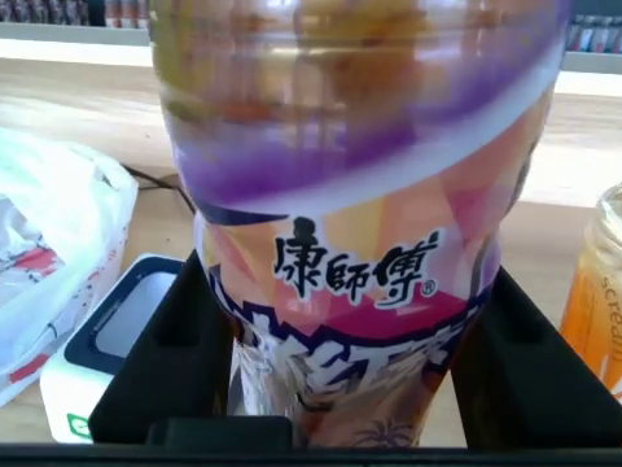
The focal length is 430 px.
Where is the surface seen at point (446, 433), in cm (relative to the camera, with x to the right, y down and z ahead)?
(8.5, 12.6, 27.3)

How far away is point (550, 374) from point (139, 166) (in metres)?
0.61

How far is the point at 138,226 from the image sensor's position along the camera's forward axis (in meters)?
0.48

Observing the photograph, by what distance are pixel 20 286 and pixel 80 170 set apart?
5.01 inches

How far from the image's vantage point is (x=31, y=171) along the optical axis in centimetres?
44.2

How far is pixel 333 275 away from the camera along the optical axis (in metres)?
0.07

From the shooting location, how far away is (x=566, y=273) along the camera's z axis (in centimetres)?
42.7

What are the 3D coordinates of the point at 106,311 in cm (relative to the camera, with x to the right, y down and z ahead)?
(-12.7, 4.9, 26.4)

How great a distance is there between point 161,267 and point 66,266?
0.09m

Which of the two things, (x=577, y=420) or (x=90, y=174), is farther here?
(x=90, y=174)

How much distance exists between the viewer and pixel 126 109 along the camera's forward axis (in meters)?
0.57

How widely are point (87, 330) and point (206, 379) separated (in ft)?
0.69

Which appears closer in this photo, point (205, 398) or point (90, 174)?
point (205, 398)

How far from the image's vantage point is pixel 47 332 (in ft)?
0.98

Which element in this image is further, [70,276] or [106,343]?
[70,276]

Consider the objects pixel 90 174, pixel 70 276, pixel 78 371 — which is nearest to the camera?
pixel 78 371

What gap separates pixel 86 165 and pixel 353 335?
0.45 metres

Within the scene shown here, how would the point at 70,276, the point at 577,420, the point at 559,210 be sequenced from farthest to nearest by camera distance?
the point at 559,210
the point at 70,276
the point at 577,420

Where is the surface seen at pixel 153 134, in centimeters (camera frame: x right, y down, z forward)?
(-21.6, -13.5, 58.4)

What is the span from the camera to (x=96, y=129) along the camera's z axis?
592 mm

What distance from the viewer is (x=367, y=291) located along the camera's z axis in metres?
0.07

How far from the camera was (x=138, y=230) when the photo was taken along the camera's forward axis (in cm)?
47.4

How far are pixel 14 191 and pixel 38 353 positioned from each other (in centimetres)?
23.1
